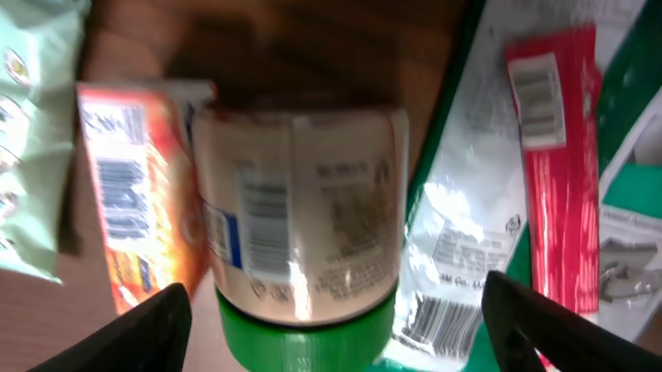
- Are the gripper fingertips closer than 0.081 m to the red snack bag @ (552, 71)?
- no
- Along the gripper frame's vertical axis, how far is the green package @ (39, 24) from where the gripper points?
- up 2.9 in
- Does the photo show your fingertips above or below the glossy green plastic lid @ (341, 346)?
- above
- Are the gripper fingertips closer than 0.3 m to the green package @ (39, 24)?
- yes
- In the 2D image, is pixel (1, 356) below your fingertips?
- yes
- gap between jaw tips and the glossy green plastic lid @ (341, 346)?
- 0.6 in
